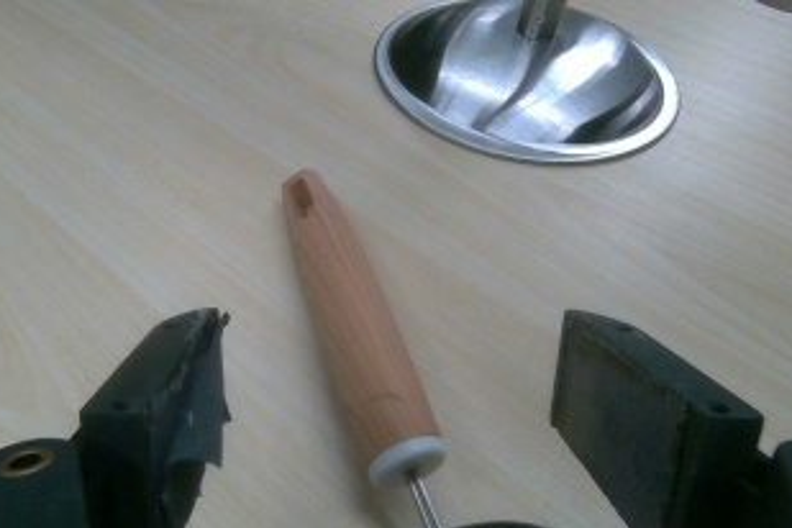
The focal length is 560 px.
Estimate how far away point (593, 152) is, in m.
0.23
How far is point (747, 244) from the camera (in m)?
0.21
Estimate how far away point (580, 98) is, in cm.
25.5
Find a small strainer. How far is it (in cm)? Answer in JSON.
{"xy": [360, 319], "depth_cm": 16.7}
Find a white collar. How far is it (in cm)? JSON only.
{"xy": [406, 460], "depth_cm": 14.1}
